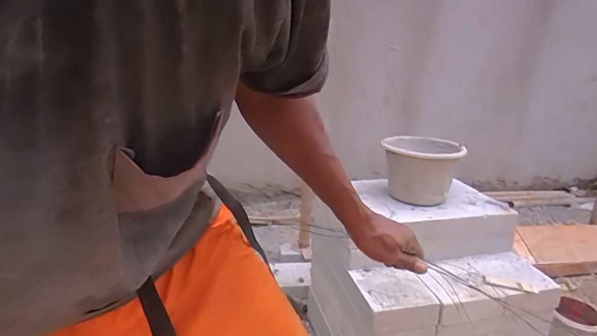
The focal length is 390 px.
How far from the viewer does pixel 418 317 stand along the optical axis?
3.470 feet

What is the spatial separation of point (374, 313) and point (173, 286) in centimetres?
66.1

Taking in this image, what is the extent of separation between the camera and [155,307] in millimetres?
448

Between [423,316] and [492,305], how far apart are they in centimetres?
20.9

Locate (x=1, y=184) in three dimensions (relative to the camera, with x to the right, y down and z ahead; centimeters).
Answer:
(-14.5, 0.8, 19.1)

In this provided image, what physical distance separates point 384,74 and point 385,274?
1637 millimetres

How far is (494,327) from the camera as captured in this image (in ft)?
3.683

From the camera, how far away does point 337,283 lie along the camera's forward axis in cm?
130.3

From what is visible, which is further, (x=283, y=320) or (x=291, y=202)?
(x=291, y=202)

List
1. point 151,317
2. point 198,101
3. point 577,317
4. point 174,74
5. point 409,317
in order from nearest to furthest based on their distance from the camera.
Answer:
point 174,74, point 198,101, point 151,317, point 409,317, point 577,317

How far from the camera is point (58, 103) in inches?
7.81

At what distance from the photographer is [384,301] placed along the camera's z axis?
1061 millimetres

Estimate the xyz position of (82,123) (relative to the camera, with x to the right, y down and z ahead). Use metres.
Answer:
(-0.118, -0.024, 0.213)

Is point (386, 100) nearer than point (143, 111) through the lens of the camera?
No

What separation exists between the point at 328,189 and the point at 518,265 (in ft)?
3.232

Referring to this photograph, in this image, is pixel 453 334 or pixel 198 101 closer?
pixel 198 101

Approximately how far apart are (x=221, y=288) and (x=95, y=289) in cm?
25.1

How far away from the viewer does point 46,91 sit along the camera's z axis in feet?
0.626

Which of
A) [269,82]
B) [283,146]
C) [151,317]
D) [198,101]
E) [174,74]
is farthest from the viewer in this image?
[283,146]

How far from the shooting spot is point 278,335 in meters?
0.529

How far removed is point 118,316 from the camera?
486mm

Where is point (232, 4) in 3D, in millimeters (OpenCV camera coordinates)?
(-36, -91, 218)

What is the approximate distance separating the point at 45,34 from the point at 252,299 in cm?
43.7
